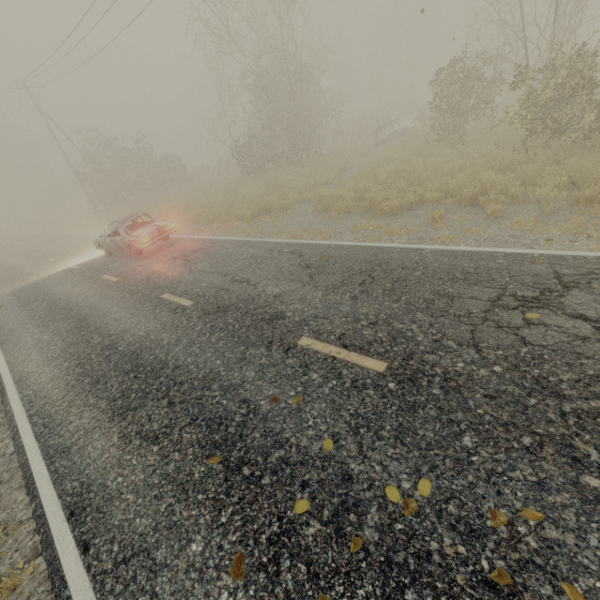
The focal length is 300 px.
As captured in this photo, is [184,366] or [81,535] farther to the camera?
[184,366]

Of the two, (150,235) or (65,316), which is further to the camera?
(150,235)

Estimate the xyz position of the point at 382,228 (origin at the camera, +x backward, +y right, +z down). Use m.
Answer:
(-8.42, 2.33, -2.01)

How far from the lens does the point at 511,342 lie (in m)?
3.73

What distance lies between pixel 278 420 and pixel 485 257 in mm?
4722

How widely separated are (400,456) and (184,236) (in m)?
12.9

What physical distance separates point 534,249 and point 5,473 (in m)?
9.51

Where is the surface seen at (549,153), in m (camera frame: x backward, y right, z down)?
(-8.80, 7.33, -4.31)

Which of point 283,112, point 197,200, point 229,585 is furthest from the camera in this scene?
point 197,200

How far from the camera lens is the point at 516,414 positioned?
2.99 m

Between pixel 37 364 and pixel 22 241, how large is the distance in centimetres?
3209

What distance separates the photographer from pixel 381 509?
105 inches

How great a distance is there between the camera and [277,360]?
4664mm

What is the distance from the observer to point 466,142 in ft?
44.1

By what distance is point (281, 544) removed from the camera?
269cm

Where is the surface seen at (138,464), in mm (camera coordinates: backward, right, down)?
(-3863, -2083, 2119)

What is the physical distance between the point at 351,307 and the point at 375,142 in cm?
1989

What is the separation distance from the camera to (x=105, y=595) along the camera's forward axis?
2.80 meters

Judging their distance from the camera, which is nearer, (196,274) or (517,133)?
(196,274)

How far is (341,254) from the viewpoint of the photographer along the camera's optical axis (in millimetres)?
7316

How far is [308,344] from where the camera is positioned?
4.75m

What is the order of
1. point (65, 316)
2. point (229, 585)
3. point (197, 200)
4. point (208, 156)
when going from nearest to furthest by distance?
point (229, 585)
point (65, 316)
point (197, 200)
point (208, 156)

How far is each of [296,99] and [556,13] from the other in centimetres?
1233
